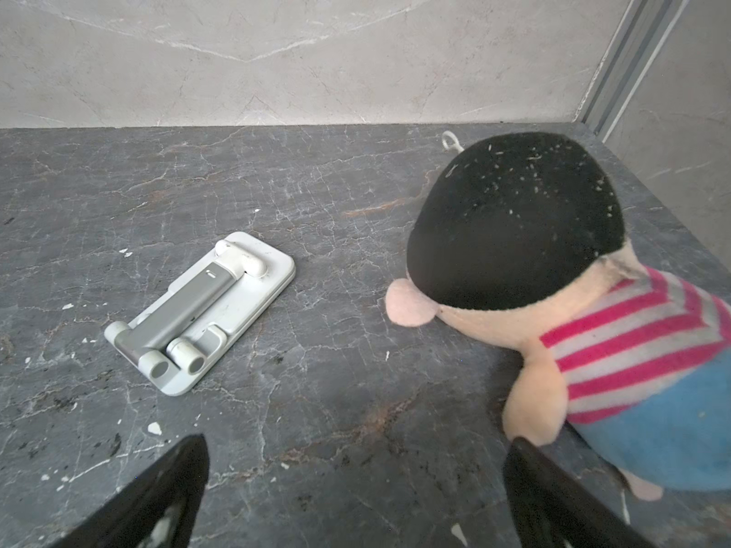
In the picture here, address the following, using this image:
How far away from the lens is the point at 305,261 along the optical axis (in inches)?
9.17

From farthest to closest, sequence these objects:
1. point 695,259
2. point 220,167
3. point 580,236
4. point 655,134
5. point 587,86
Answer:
point 587,86, point 655,134, point 220,167, point 695,259, point 580,236

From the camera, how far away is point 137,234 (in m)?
0.254

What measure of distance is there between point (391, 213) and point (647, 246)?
0.209 meters

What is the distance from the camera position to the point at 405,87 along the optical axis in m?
0.385

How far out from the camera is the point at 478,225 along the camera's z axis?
0.145 meters

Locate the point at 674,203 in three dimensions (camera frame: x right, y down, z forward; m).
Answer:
(0.349, -0.075, 0.352)

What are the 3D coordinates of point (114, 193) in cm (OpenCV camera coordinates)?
(-24.1, -7.3, 29.0)

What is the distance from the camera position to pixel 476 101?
0.398m

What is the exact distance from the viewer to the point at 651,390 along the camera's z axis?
0.123 meters

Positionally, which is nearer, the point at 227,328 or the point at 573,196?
the point at 573,196

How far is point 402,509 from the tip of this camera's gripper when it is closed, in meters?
0.071

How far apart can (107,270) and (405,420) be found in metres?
0.241

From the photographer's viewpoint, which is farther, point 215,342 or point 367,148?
point 367,148

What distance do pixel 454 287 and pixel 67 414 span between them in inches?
8.64

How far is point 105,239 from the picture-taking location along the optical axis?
25.2 cm

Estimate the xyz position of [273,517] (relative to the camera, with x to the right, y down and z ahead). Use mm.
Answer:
(-42, 103, 139)

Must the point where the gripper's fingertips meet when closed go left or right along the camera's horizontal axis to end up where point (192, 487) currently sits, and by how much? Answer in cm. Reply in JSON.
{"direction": "left", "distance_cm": 4.4}

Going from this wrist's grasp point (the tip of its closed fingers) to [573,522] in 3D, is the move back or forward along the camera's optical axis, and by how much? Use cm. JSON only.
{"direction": "back", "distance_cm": 2.6}

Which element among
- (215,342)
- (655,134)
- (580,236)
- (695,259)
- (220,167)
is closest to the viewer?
(580,236)

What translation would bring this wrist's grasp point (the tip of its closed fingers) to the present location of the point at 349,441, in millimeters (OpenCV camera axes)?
(-6, 31, 63)

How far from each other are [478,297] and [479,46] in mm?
343

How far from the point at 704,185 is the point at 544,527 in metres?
0.423

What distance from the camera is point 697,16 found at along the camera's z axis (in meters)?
0.302

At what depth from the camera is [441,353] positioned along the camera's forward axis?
0.186m

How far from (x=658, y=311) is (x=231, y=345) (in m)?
0.213

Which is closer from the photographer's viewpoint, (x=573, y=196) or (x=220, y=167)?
(x=573, y=196)
